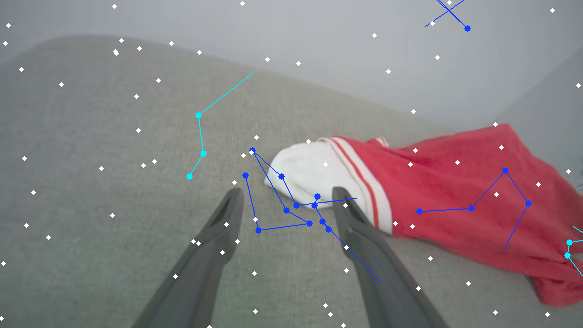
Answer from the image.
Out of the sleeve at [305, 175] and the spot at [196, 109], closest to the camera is the sleeve at [305, 175].
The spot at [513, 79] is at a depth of 0.54 m.
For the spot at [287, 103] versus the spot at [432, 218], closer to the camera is the spot at [432, 218].
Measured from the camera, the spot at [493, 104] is 0.60 m away.
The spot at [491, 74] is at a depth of 0.53 m.
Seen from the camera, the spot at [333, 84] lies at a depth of 0.54 m.
